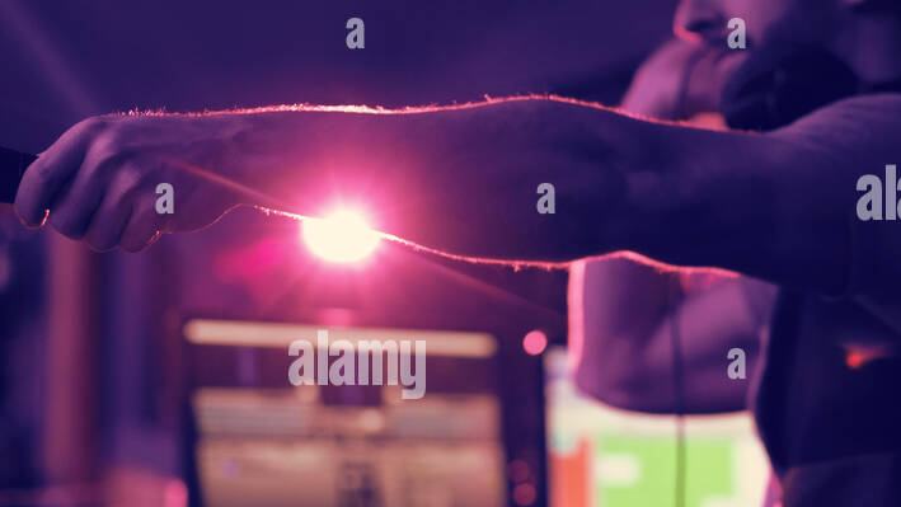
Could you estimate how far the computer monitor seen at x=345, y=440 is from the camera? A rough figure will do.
Close to 202 cm.

